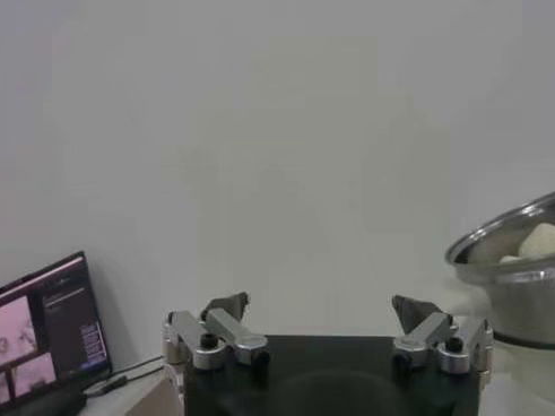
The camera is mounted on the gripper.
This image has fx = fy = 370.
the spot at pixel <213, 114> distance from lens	80 centimeters
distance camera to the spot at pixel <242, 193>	78 centimeters
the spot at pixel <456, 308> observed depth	35 centimeters
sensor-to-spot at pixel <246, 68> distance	78 centimeters
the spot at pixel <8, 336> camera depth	89 centimeters
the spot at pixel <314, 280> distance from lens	73 centimeters
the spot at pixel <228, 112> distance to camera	79 centimeters
